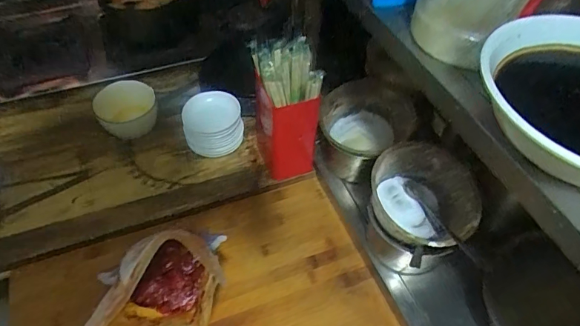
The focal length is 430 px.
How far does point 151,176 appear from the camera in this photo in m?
0.711

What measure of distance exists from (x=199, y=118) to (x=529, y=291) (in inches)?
21.26

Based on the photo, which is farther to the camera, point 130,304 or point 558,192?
point 130,304

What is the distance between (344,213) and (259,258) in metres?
0.167

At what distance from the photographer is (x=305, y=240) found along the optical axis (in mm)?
659

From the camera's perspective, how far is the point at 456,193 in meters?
0.588

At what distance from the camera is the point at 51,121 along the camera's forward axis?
0.801 m

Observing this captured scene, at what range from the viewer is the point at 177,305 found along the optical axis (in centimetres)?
56.0

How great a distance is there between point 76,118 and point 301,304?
1.705 ft

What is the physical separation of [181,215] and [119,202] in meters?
0.101

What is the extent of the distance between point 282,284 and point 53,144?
1.569ft

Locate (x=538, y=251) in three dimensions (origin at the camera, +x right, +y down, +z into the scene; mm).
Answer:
(319, 114, 555)

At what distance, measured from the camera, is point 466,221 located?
0.554m

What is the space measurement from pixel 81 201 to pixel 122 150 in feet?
0.364

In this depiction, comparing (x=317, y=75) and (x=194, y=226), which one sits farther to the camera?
(x=194, y=226)

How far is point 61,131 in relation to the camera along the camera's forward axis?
774 mm

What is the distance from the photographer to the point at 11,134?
784 mm

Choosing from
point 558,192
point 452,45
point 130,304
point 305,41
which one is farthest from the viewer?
point 305,41

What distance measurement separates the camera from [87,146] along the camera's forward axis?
750mm

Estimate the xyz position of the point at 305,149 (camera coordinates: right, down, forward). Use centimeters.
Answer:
(2.5, -2.1, 67.2)

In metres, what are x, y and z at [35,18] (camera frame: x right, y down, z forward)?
(-0.531, -0.303, 0.904)

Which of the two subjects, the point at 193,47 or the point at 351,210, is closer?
the point at 351,210

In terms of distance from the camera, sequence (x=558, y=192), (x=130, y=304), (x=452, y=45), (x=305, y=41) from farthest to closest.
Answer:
(x=305, y=41)
(x=130, y=304)
(x=452, y=45)
(x=558, y=192)
